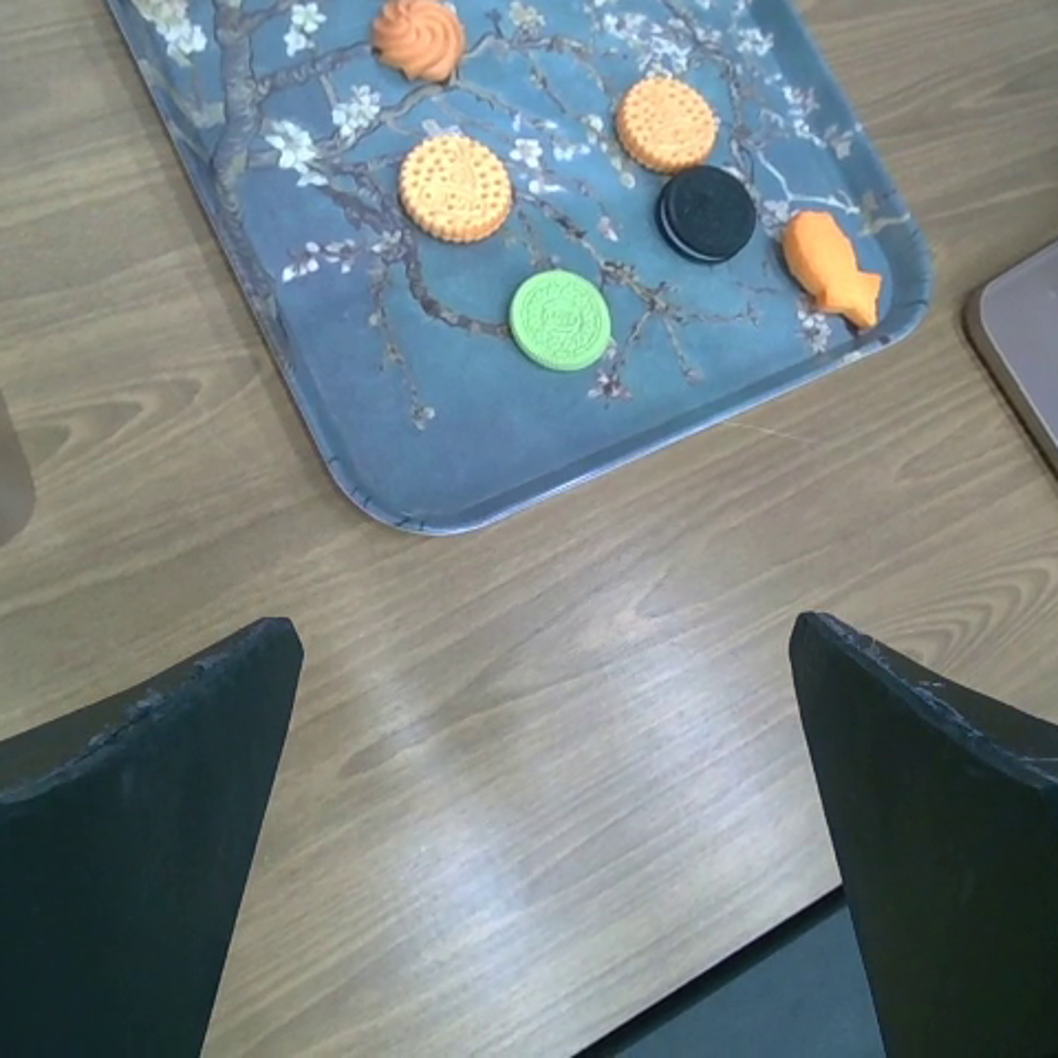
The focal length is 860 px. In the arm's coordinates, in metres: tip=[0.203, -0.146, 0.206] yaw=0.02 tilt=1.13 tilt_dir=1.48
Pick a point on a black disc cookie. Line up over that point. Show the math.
Black disc cookie: pixel (704, 203)
Spot straight below the gripper: (434, 698)
Gap right in the picture ~ 0.119 m
Gap up in the picture ~ 0.226 m
Picture right, in the arm's axes = (cos(yaw), sin(yaw)) = (cos(0.02), sin(0.02)) = (1.000, 0.020)
Picture up, in the arm's axes = (-sin(yaw), cos(yaw)) = (-0.020, 1.000)
Move = gap right * picture right + gap up * picture up = 0.119 * (1.000, 0.020) + 0.226 * (-0.020, 1.000) = (0.114, 0.228) m
Goal = tip + move = (0.203, -0.146) + (0.114, 0.228) = (0.317, 0.082) m
Length of the move = sqrt(0.114**2 + 0.228**2) = 0.255 m
Lined up before moving (within 0.02 m)? 0.255 >= 0.02, so no
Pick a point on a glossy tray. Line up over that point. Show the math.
Glossy tray: pixel (439, 428)
Spot straight below the gripper: (434, 698)
Gap right in the picture ~ -0.001 m
Gap up in the picture ~ 0.111 m
Picture right, in the arm's axes = (cos(yaw), sin(yaw)) = (cos(0.02), sin(0.02)) = (1.000, 0.020)
Picture up, in the arm's axes = (-sin(yaw), cos(yaw)) = (-0.020, 1.000)
Move = gap right * picture right + gap up * picture up = -0.001 * (1.000, 0.020) + 0.111 * (-0.020, 1.000) = (-0.003, 0.111) m
Goal = tip + move = (0.203, -0.146) + (-0.003, 0.111) = (0.200, -0.035) m
Length of the move = sqrt((-0.003)**2 + 0.111**2) = 0.111 m
Lined up before moving (within 0.02 m)? 0.111 >= 0.02, so no
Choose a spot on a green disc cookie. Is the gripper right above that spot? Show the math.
Green disc cookie: pixel (560, 325)
Spot straight below the gripper: (434, 698)
Gap right in the picture ~ 0.050 m
Gap up in the picture ~ 0.158 m
Picture right, in the arm's axes = (cos(yaw), sin(yaw)) = (cos(0.02), sin(0.02)) = (1.000, 0.020)
Picture up, in the arm's axes = (-sin(yaw), cos(yaw)) = (-0.020, 1.000)
Move = gap right * picture right + gap up * picture up = 0.050 * (1.000, 0.020) + 0.158 * (-0.020, 1.000) = (0.047, 0.159) m
Goal = tip + move = (0.203, -0.146) + (0.047, 0.159) = (0.250, 0.013) m
Length of the move = sqrt(0.047**2 + 0.159**2) = 0.166 m
Lined up (within 0.02 m)? 0.166 >= 0.02, so no
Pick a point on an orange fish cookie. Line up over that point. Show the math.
Orange fish cookie: pixel (821, 254)
Spot straight below the gripper: (434, 698)
Gap right in the picture ~ 0.174 m
Gap up in the picture ~ 0.204 m
Picture right, in the arm's axes = (cos(yaw), sin(yaw)) = (cos(0.02), sin(0.02)) = (1.000, 0.020)
Picture up, in the arm's axes = (-sin(yaw), cos(yaw)) = (-0.020, 1.000)
Move = gap right * picture right + gap up * picture up = 0.174 * (1.000, 0.020) + 0.204 * (-0.020, 1.000) = (0.170, 0.207) m
Goal = tip + move = (0.203, -0.146) + (0.170, 0.207) = (0.373, 0.061) m
Length of the move = sqrt(0.170**2 + 0.207**2) = 0.268 m
Lined up before moving (within 0.02 m)? 0.268 >= 0.02, so no
